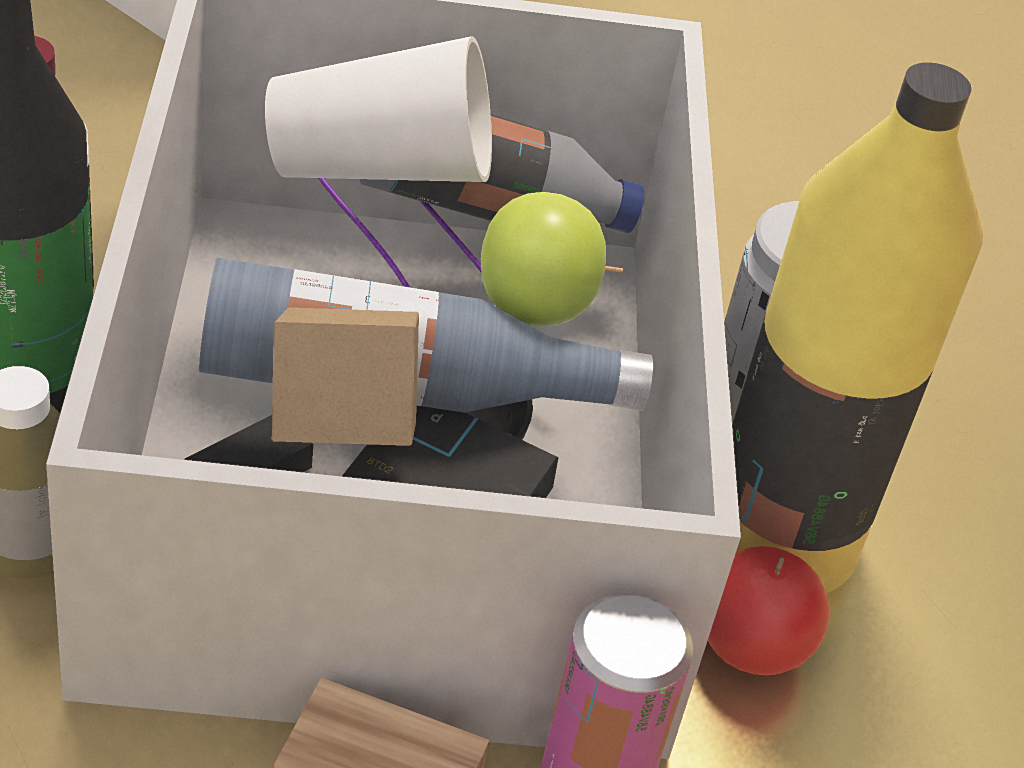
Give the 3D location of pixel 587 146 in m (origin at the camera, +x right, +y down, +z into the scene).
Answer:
(0.046, -0.146, 1.158)

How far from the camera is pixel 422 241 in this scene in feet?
3.909

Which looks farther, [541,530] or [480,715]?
[480,715]

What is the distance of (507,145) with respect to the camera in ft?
3.518

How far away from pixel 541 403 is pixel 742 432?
160 mm

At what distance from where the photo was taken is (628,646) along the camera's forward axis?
0.815 meters

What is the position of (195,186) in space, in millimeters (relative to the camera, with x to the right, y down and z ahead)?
(-194, -121, 1152)

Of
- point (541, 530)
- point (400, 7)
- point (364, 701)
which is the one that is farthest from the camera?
point (400, 7)

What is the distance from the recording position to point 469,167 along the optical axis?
99.2 centimetres

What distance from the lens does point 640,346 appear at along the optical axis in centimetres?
113.3

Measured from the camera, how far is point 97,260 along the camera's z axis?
3.757ft

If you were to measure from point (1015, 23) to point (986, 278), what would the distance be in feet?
1.062

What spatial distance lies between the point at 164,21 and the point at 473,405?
479mm

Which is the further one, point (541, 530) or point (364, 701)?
point (364, 701)

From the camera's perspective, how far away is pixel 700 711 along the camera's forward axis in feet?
3.154

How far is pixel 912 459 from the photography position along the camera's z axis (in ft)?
3.646

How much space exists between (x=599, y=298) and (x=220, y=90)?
26.5 cm

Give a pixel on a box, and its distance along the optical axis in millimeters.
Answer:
[345, 376], 889 millimeters
